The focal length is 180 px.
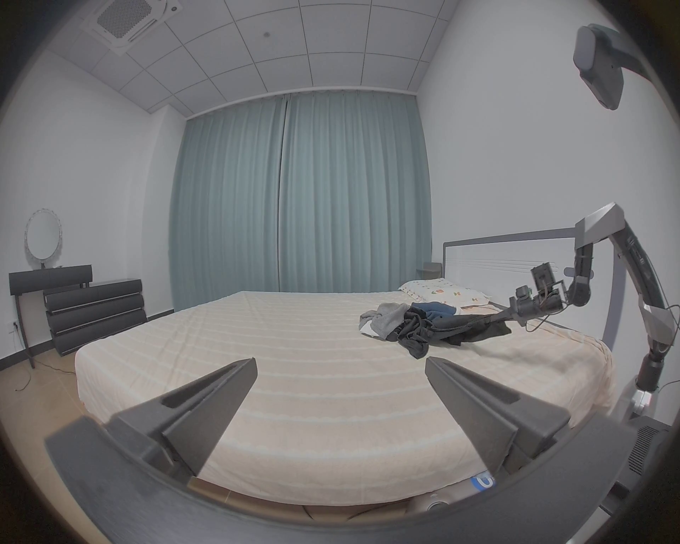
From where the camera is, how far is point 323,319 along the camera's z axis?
0.92 metres

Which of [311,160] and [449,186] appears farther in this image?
[311,160]

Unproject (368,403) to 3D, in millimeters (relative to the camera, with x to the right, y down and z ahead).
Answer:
(65, 293, 353)

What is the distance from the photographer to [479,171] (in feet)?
3.38

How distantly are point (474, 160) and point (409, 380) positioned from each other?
1.54m

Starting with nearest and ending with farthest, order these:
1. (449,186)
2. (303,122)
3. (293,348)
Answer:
1. (293,348)
2. (449,186)
3. (303,122)

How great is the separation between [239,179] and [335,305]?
1.85 meters

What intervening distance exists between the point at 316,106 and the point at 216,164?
1.44 m

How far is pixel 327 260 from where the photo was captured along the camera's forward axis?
1934mm

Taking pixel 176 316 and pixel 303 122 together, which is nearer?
pixel 176 316

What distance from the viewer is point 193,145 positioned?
182.1 centimetres

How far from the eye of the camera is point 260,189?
1873mm

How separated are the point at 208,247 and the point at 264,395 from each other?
7.156 ft

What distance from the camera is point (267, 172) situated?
1.86m

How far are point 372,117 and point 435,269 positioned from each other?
6.307 feet

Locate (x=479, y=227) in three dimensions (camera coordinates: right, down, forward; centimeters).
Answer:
(102.0, -32.0, 111.2)

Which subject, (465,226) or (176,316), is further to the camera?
(465,226)

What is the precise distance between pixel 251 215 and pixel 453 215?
2068 millimetres

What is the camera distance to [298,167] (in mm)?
1854

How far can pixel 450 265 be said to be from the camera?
58.75 inches

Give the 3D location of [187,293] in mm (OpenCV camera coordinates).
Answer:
(-2000, 281, 1992)

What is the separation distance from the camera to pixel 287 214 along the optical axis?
189.6 cm

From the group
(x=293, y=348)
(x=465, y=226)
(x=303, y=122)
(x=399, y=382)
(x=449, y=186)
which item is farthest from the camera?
(x=303, y=122)
